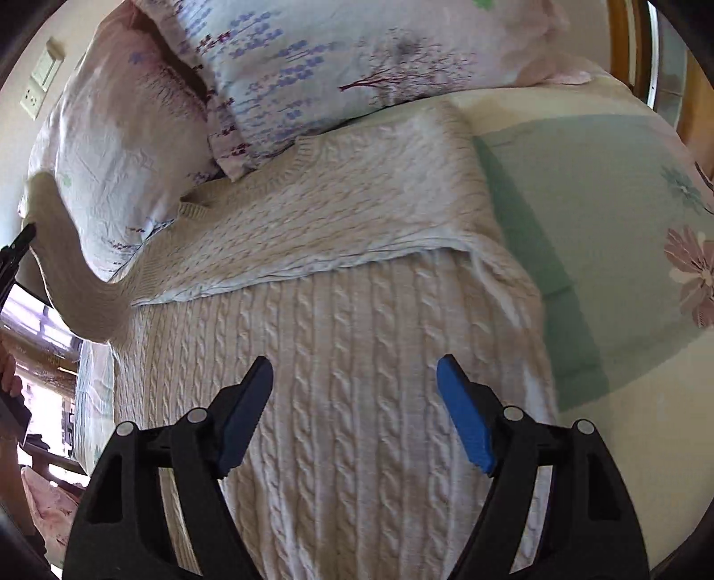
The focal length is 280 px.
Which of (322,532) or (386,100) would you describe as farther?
(386,100)

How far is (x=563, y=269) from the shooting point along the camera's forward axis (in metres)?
0.135

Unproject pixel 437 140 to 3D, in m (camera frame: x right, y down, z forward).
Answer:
(0.063, -0.127, 0.177)

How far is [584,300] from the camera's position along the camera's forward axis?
0.398 feet

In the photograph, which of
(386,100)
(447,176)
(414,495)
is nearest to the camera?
(414,495)

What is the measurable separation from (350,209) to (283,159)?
149mm

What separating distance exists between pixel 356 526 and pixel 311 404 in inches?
3.09

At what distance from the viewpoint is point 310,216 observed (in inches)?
8.12

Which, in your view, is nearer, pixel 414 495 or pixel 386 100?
pixel 414 495

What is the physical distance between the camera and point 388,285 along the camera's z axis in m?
0.164

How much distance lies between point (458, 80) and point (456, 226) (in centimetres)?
21.0

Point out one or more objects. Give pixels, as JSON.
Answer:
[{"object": "cable-knit sweater", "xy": [357, 357]}, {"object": "sleeve", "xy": [67, 268]}, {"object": "bed", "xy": [603, 223]}]

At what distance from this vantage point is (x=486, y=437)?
0.069 meters

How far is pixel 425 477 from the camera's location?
4.54 inches

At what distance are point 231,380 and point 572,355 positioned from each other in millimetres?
223

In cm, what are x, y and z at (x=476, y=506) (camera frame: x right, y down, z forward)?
(6.0, 10.0, 9.9)

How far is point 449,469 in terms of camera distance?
0.371 ft

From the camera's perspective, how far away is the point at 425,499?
4.35 inches
